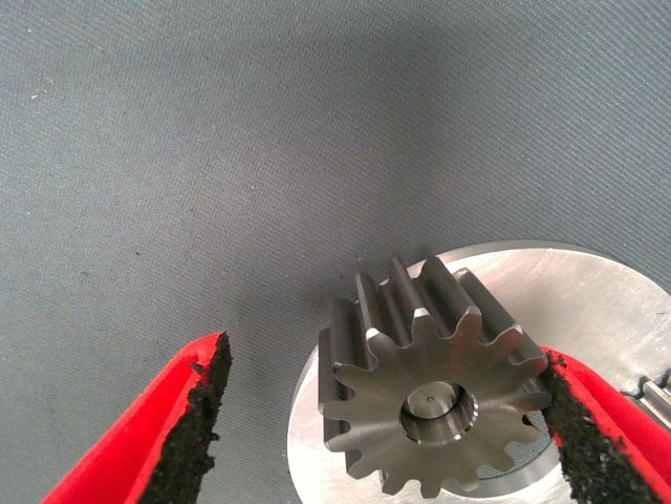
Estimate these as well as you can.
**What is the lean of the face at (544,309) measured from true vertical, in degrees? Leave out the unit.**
87

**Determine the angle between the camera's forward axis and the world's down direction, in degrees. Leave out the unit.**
20

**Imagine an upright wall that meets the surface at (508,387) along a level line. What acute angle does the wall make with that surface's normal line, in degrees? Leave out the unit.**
2

